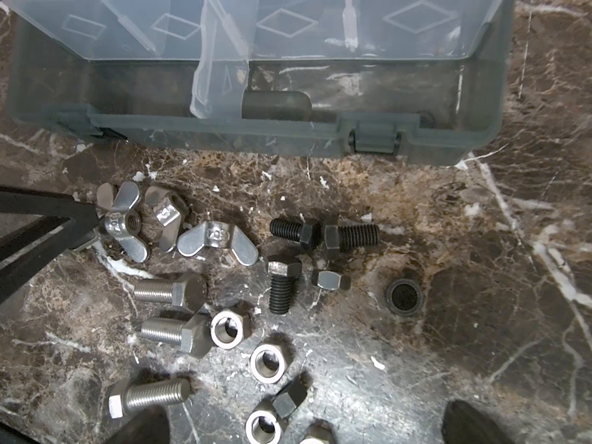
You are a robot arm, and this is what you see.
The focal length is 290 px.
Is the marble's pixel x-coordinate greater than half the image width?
yes
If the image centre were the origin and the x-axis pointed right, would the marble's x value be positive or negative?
positive
